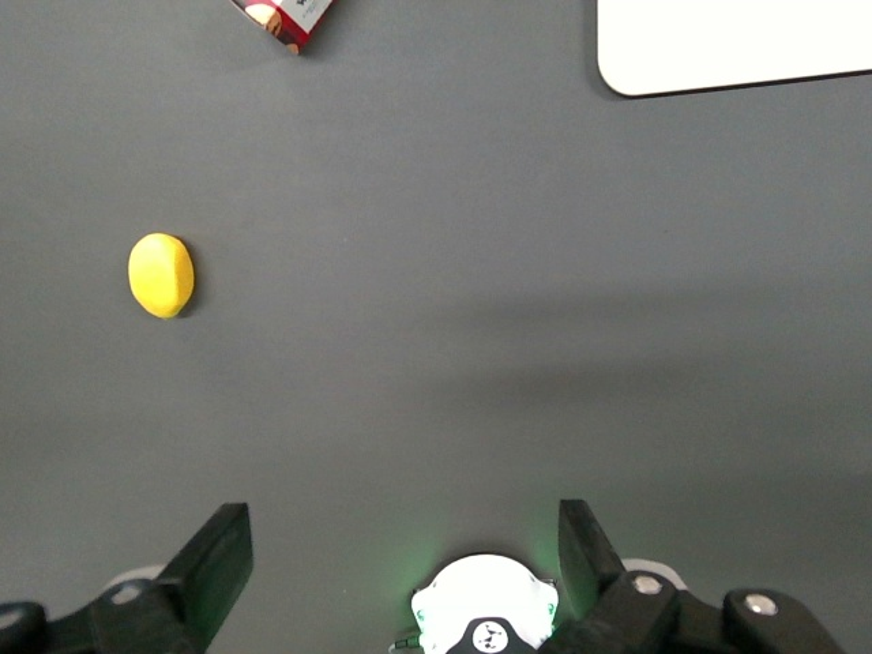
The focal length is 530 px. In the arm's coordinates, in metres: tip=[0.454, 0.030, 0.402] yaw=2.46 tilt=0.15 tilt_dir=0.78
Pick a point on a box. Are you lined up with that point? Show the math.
Box: pixel (289, 19)
Going straight down, the gripper lands at: (431, 264)
Gap right in the image ≈ -0.115 m
Gap up in the image ≈ 0.216 m
Image right, in the arm's axes = (cos(yaw), sin(yaw)) = (cos(2.46), sin(2.46)) = (-0.777, 0.630)
Image up, in the arm's axes = (-sin(yaw), cos(yaw)) = (-0.630, -0.777)
Move = gap right × image right + gap up × image up = -0.115 × (-0.777, 0.630) + 0.216 × (-0.630, -0.777) = (-0.047, -0.240) m
Goal = tip + move = (0.454, 0.030) + (-0.047, -0.240) = (0.407, -0.210) m
Length of the move = √((-0.047)² + (-0.240)²) = 0.245 m
Lined up (within 0.02 m)? 0.245 ≥ 0.02, so no
